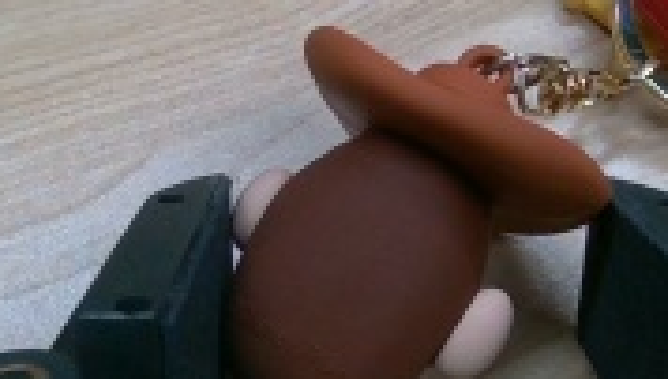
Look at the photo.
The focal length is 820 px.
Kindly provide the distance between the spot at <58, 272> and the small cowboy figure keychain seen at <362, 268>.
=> My estimate is 5.7 cm.
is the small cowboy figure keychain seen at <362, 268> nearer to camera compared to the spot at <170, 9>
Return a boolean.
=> True
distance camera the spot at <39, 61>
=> About 13.1 cm from the camera.
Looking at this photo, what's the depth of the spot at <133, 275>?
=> Depth: 7.3 cm.
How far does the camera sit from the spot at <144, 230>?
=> Roughly 8.1 cm from the viewpoint.
